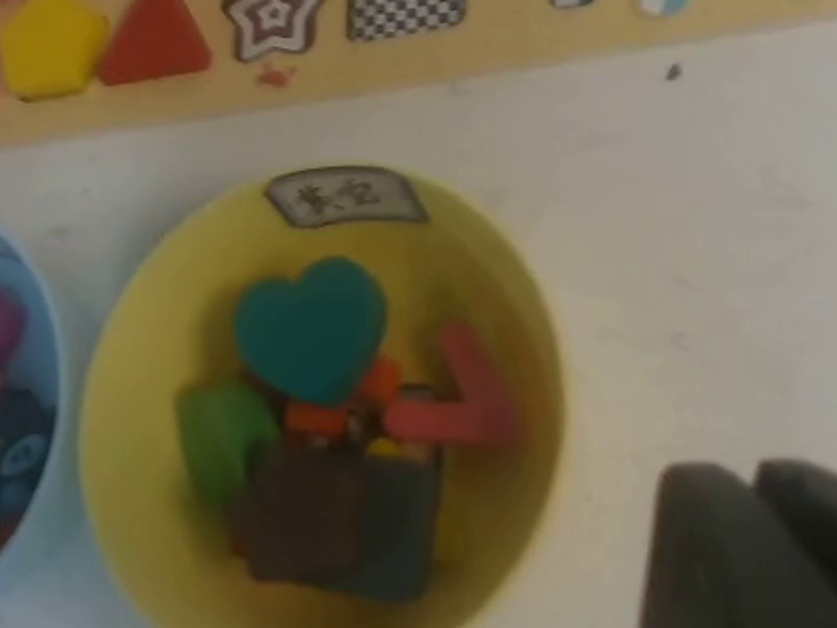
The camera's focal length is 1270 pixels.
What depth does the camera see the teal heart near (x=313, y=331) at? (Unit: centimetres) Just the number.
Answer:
31.6
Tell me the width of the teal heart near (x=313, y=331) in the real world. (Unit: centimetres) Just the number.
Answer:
3.8
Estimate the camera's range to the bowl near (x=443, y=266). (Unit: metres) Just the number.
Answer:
0.333
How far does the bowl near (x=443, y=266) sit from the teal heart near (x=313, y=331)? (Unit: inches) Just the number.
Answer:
1.7
